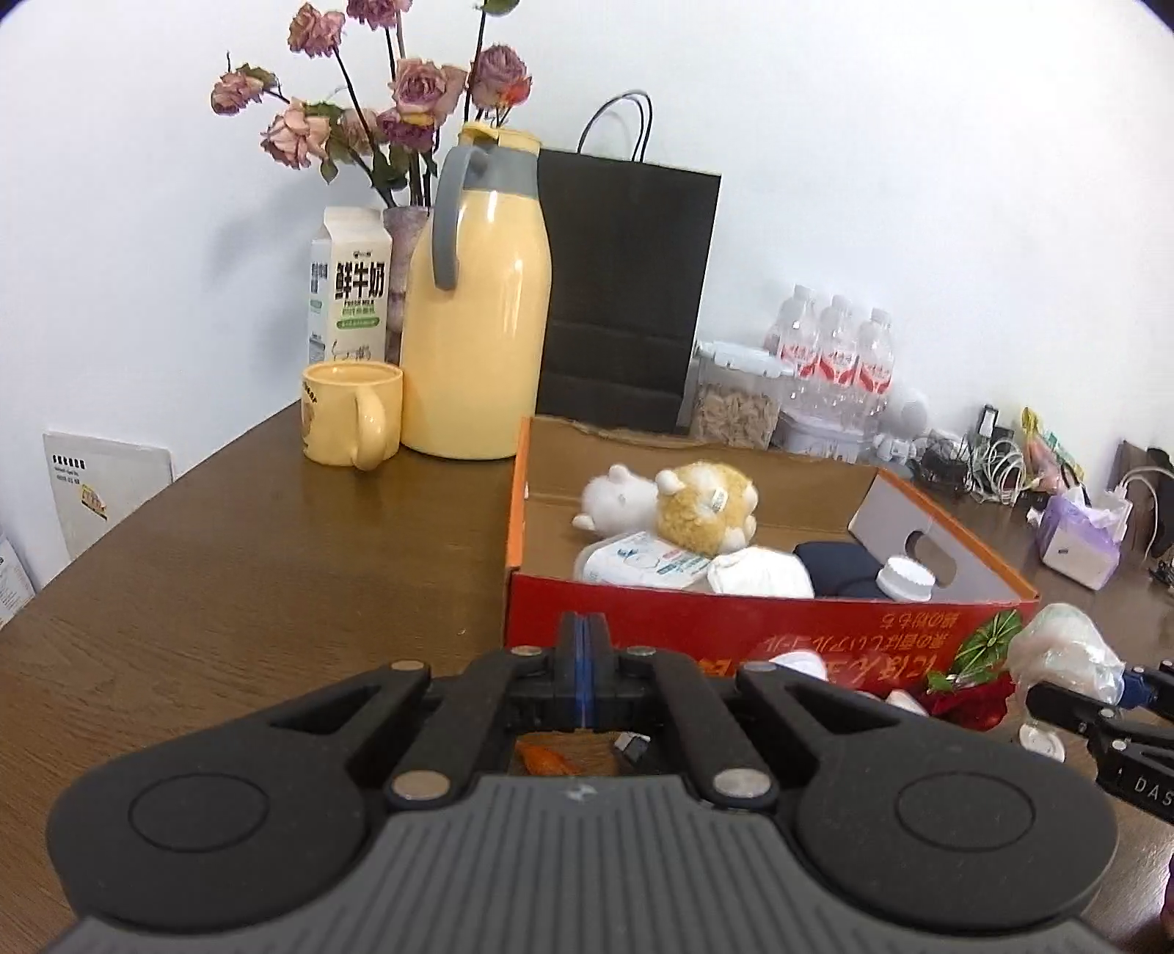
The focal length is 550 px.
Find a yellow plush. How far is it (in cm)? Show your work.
Position in the image: (706, 501)
Edges: (657, 508), (754, 508)
Span in the image = 754 − 657 = 97 px
True span ≈ 5.7 cm
Depth = focal length × true span / span in the image = 550 × 5.7 / 97 = 32.3 cm
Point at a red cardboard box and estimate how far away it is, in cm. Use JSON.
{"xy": [874, 643], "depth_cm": 24.5}
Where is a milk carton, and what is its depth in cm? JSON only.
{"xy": [352, 246], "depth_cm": 49.8}
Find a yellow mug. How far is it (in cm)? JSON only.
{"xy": [352, 402], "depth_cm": 42.6}
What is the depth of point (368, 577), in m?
0.314
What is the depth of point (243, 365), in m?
0.715
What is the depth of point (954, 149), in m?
0.586
